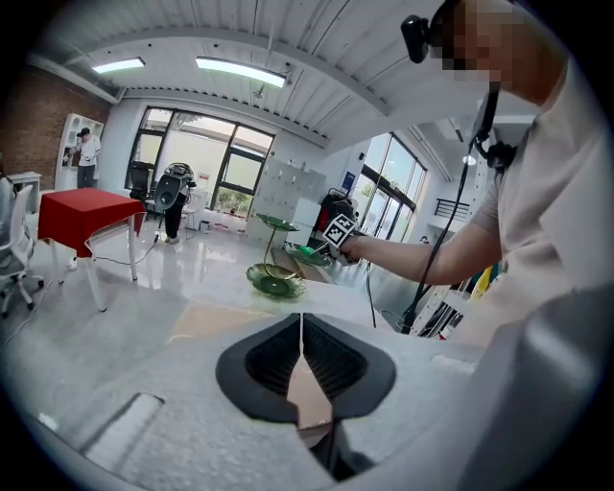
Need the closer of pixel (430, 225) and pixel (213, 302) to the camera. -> Pixel (213, 302)
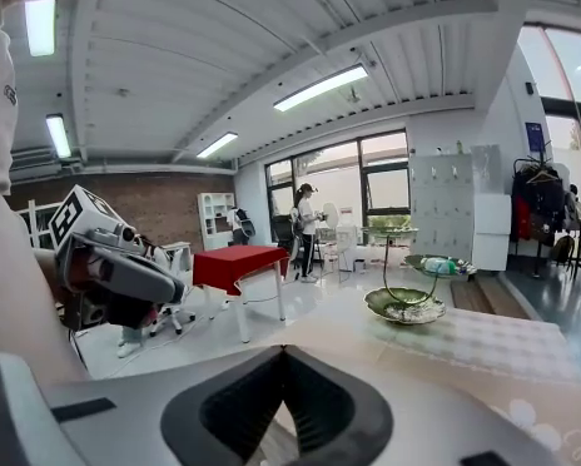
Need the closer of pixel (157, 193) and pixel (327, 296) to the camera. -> Pixel (327, 296)
